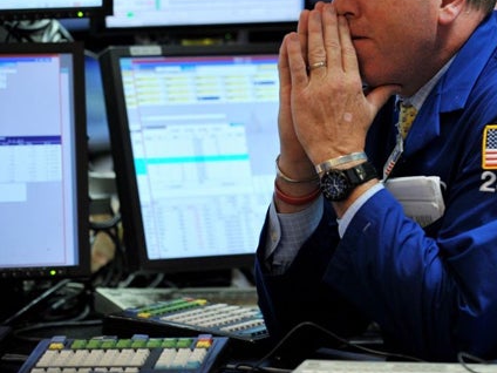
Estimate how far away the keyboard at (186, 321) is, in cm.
241.2
